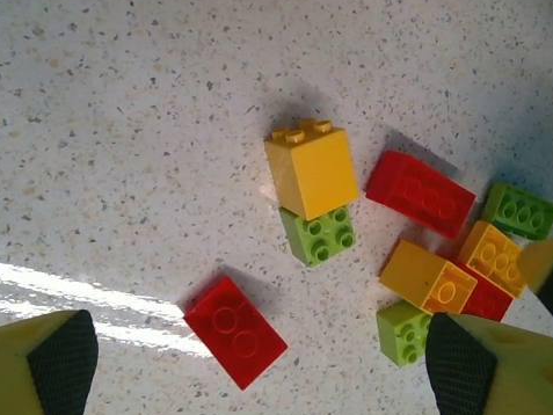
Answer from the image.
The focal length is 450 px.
Query: Planning a pinch grasp: is the red lego located at (227, 324) narrower than the 1.6 inches finger gap?
Result: Yes
Query: Let me know the length of the red lego located at (227, 324). (Unit: inches)
Result: About 1.9 inches.
Query: How far is the small lime green brick located at (402, 324) to the red lego located at (227, 324), in inches?
Result: I get 4.6 inches.
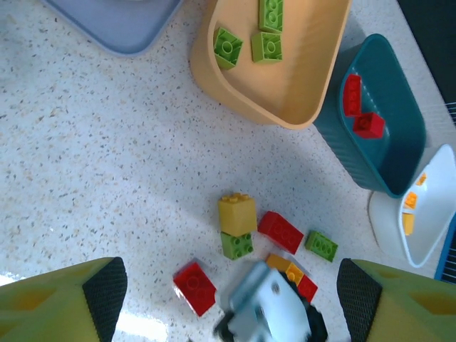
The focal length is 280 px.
Query: How far is the red lego located at (274, 226) to the teal tub located at (382, 164), in inches?
Result: I get 11.3 inches.
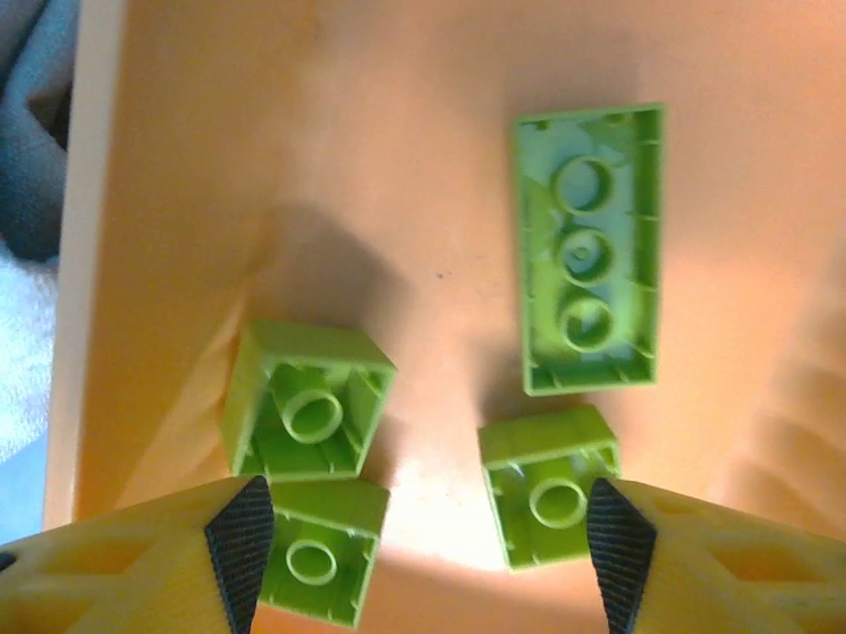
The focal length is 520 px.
Query: How far is the small lime green brick located at (542, 461) to the lime green square brick located at (327, 531), in inches?
Result: I get 2.3 inches.
